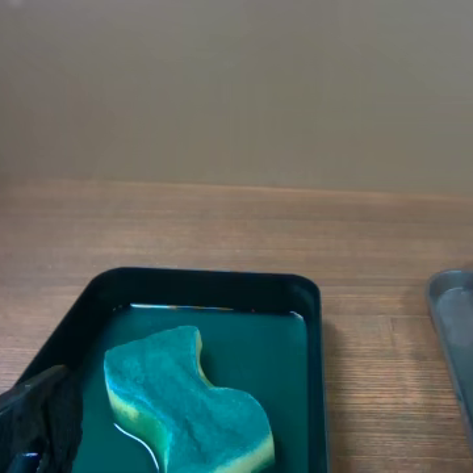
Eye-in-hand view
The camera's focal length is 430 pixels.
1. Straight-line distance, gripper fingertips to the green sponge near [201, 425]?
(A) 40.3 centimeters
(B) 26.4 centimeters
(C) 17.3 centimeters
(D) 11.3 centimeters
(C) 17.3 centimeters
